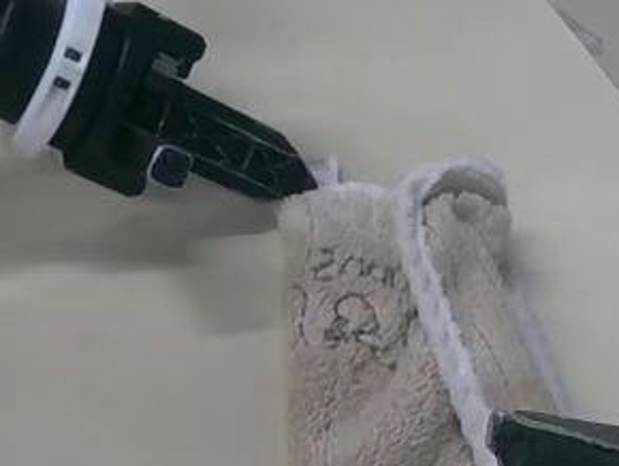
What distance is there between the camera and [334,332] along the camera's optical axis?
282mm

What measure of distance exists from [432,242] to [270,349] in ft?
0.234

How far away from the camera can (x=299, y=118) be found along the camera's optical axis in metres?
0.370

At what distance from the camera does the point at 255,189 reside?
315 mm

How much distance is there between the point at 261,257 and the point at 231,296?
2.2 cm

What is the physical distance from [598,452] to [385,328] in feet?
0.660

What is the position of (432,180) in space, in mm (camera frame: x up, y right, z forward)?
(17, 42, 309)

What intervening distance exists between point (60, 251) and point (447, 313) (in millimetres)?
134

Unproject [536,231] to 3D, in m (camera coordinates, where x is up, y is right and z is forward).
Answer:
(-0.001, 0.085, 0.342)

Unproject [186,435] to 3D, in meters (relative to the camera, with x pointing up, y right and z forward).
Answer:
(-0.060, -0.036, 0.248)

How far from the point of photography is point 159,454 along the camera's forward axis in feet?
0.794

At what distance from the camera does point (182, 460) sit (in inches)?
9.51

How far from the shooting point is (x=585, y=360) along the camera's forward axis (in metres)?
0.297

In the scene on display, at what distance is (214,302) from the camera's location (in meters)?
0.289

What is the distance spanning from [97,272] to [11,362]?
1.88 inches

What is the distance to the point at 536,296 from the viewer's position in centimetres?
31.4

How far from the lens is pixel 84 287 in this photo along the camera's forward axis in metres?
0.284

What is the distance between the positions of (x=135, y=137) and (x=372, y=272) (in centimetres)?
9.3
